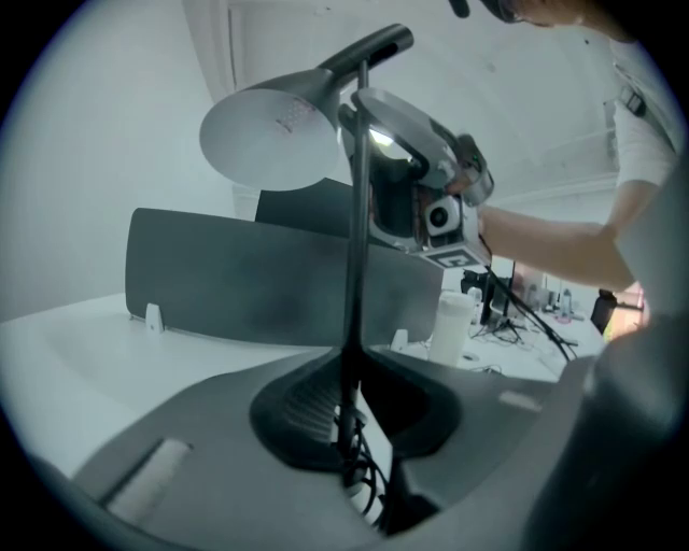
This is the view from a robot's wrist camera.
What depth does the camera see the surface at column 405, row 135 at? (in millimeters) 99 mm
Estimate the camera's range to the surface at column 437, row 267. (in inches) 16.9 in
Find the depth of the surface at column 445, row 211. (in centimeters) 12.4 cm
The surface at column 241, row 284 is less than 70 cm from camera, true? yes
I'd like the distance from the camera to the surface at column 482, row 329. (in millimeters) 591 mm
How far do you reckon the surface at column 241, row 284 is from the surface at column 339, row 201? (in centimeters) 38.1 cm
